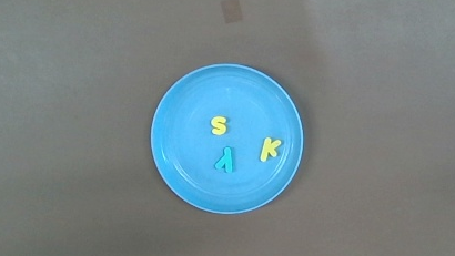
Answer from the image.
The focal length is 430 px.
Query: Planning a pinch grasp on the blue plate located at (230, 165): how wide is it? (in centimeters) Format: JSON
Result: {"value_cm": 19.7}
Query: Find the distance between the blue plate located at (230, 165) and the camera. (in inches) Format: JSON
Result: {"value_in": 22.9}
